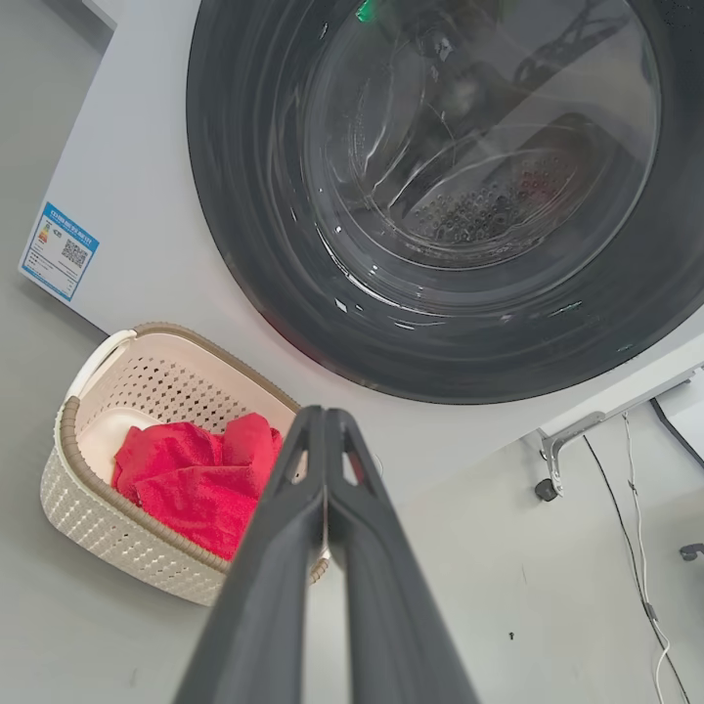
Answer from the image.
Q1. Would you need to add to the basket seen at (156, 377)'s x-coordinate to reach the centre's x?
A1. yes

Q2. In a right-to-left scan of the image, is the basket seen at (156, 377) met before or after the midpoint?
A2. after

